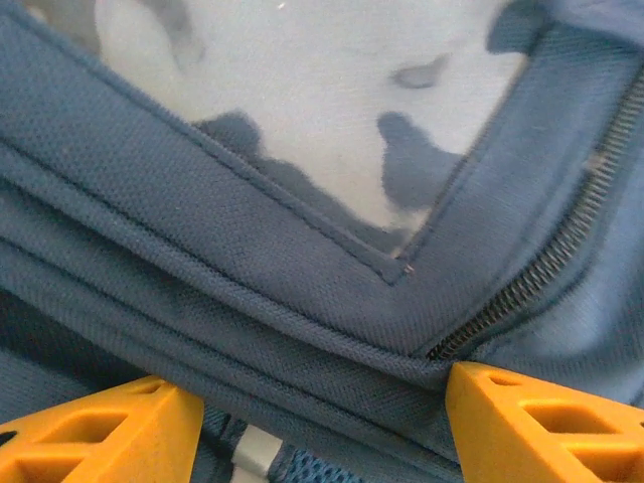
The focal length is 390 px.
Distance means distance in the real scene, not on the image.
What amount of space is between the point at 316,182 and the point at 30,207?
56 millimetres

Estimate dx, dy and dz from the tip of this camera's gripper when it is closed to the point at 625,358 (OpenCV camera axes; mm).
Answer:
(75, -5, 2)

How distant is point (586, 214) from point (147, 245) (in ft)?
0.32

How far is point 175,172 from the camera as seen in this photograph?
75 millimetres

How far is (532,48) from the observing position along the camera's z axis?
9.5cm

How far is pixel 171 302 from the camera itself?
7.9 centimetres

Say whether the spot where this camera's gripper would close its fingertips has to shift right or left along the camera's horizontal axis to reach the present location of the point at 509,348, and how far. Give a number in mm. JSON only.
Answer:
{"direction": "right", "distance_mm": 44}

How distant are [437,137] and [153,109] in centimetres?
6.2

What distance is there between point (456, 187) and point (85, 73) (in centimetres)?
8.0

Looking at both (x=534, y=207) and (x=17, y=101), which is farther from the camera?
(x=534, y=207)

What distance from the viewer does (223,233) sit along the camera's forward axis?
0.255ft

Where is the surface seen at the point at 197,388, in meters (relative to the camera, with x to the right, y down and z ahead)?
(-0.025, 0.031, 0.081)

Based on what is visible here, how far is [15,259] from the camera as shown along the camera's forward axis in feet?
0.24

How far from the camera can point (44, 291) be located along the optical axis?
0.07m

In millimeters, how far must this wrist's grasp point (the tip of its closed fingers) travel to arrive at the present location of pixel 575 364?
61

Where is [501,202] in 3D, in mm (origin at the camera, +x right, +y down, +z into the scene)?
(42, -8, 90)

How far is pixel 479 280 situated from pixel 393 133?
1.52 inches

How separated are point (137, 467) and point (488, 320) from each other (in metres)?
0.08

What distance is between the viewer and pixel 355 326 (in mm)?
86

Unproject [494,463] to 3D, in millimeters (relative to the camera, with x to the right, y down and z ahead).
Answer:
(32, 41, 71)

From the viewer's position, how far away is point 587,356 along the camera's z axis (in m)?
0.09

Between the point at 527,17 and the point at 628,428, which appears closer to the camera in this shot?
the point at 628,428

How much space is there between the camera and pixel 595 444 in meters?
0.06

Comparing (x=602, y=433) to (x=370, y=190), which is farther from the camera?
(x=370, y=190)
